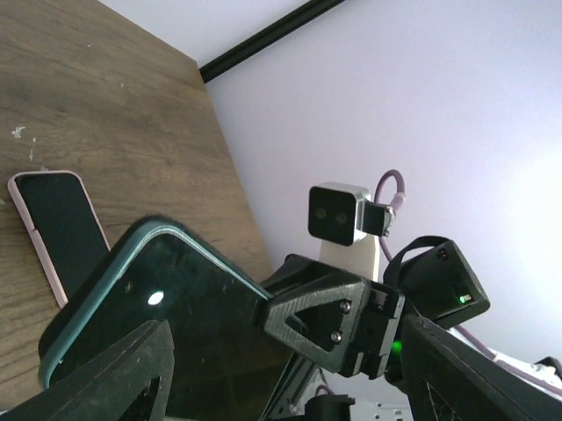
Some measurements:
Quick one: is the gripper right or left of the phone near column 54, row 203 in the frame? Right
Give the sideways direction in the photo in which the pink case near column 55, row 284 must be moved to align with the gripper. Right
Is a 0.4 metres forward movement of the gripper going to undershoot the phone with the fingertips? Reply YES or NO. NO
quick one: in the image, would the phone go down or up to get to the pink case near column 55, row 284? Down
Does forward motion of 0.5 metres put the gripper's fingertips on the near side of the point level with the pink case near column 55, row 284? Reply YES or NO. NO
